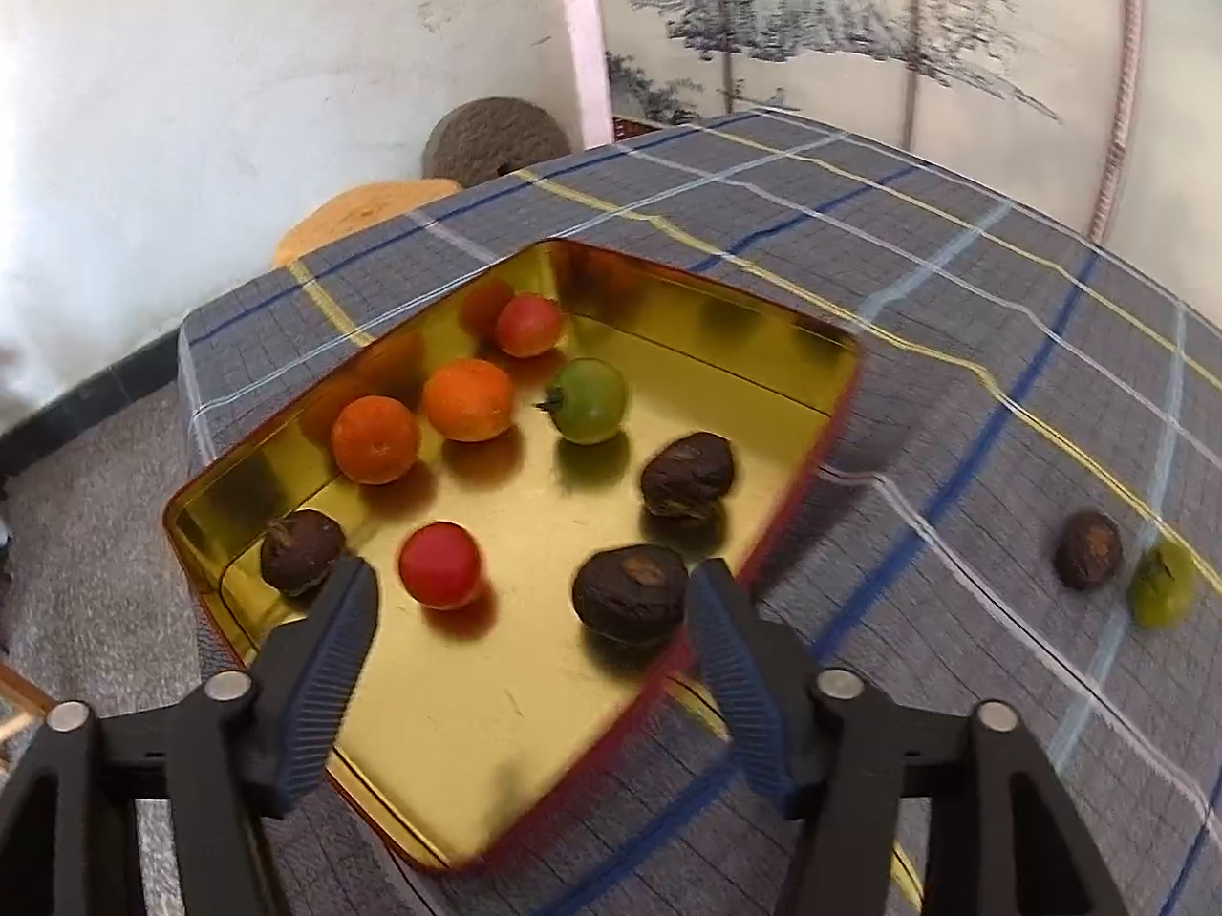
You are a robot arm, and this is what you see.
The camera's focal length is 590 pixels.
(1) Wider than 0.56 inches? I mean the red tomato.
Solution: yes
(2) Can you estimate how far the dark fruit seen at (x=629, y=592) is from the red tomato seen at (x=440, y=564)? Give it in inches.
Solution: 2.5 inches
